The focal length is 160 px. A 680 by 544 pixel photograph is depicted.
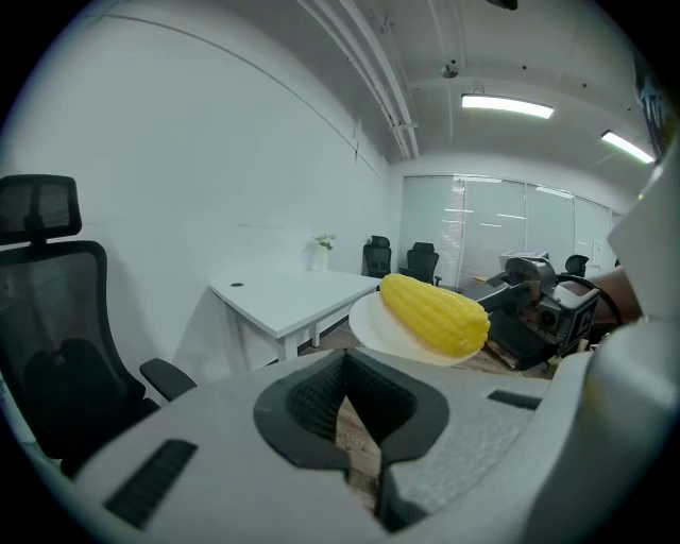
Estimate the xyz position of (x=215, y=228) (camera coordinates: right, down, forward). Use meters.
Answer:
(-0.678, -0.232, 0.711)

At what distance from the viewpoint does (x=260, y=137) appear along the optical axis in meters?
0.78

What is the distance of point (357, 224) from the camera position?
6.678 ft

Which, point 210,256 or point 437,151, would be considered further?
point 437,151

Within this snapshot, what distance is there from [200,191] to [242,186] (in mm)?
249

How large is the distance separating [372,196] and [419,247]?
123.0 centimetres

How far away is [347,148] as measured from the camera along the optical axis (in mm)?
1579

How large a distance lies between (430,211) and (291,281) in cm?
283.5

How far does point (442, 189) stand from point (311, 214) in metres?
2.60

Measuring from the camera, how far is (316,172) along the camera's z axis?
1.26m

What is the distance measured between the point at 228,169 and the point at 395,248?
286.6 cm

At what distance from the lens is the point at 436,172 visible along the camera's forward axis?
2438 mm

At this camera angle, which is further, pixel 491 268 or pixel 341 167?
pixel 491 268

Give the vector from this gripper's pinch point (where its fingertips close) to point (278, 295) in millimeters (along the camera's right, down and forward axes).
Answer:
(-286, 51, 563)

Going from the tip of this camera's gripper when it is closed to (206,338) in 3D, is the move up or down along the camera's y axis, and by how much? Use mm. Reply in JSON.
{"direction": "down", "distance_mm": 333}

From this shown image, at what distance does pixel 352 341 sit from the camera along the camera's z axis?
1750 mm

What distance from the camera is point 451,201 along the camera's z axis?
2.43 meters

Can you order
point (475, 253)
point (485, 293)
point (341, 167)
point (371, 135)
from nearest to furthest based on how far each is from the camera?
point (485, 293), point (341, 167), point (371, 135), point (475, 253)

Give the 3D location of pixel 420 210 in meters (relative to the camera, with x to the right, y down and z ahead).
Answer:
(1.466, -1.159, 2.744)

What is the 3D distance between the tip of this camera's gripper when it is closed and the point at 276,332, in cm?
35.7

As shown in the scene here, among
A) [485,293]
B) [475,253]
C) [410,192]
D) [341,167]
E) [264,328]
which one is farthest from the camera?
[410,192]

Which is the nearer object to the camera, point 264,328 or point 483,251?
point 264,328

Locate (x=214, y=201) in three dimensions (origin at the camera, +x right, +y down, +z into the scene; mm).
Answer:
(-676, -375, 673)

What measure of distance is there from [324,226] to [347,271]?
72.5 centimetres

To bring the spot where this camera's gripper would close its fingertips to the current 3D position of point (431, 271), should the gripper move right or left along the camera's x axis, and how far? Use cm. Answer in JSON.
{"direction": "right", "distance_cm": 151.9}

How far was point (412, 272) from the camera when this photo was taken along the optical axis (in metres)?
2.59

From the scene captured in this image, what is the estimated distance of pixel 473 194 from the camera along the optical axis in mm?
2203
